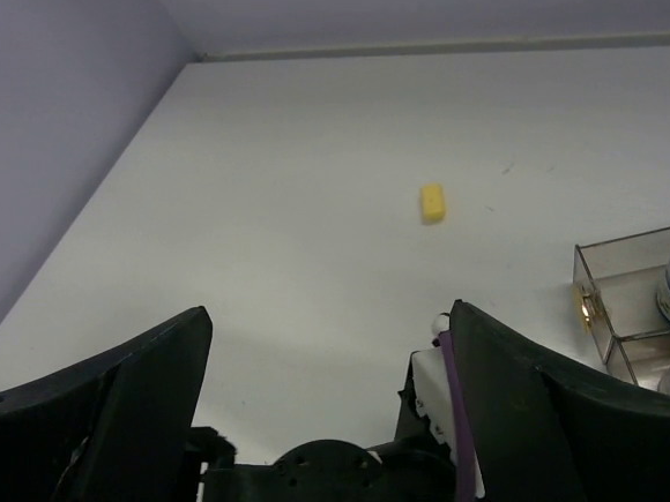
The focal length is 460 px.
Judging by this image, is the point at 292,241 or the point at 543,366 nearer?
the point at 543,366

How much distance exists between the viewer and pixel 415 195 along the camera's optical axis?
0.516 m

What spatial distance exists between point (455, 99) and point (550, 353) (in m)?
0.526

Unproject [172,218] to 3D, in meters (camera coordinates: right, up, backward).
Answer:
(-0.233, 0.046, -0.660)

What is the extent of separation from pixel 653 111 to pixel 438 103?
233 millimetres

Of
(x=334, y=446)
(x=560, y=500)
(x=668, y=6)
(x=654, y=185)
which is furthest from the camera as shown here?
(x=668, y=6)

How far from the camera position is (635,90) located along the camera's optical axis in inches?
18.73

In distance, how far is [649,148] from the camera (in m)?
0.436

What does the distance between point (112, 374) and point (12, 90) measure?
0.771 m

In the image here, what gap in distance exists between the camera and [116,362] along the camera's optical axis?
0.096m

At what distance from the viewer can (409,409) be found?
26.2 cm

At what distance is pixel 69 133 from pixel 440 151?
1.986 ft

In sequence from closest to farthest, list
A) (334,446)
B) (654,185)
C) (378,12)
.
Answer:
1. (334,446)
2. (654,185)
3. (378,12)

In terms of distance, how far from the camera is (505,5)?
22.51 inches

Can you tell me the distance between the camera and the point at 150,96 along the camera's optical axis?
866 mm

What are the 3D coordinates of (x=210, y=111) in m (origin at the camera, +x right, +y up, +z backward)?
(-0.208, 0.234, -0.771)

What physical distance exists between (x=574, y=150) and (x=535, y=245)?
0.120 metres

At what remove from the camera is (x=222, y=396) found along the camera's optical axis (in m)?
0.476

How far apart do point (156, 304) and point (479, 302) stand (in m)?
0.397

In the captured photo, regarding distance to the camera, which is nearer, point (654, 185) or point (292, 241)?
point (654, 185)

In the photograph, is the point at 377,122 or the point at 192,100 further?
the point at 192,100

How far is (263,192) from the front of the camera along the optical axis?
61.5cm

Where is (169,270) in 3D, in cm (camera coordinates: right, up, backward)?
(-21.9, -2.6, -60.7)
